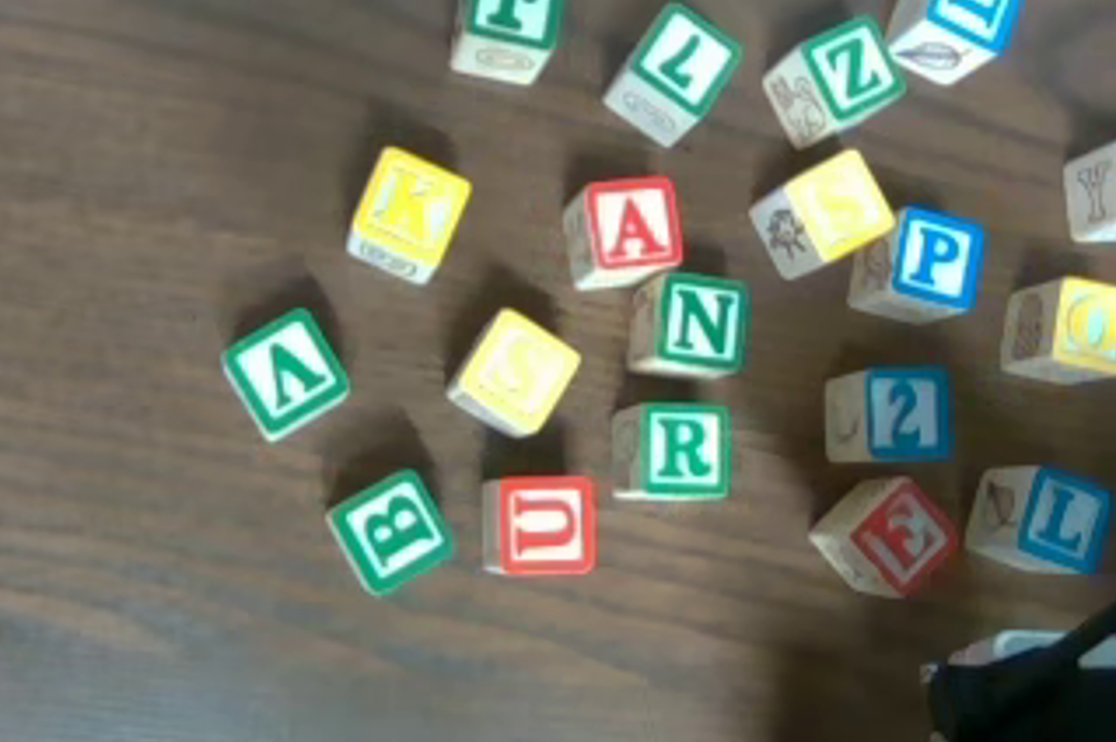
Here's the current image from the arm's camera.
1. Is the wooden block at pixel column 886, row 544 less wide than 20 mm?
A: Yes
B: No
B: No
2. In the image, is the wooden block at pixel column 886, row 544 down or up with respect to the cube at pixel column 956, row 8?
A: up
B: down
B: down
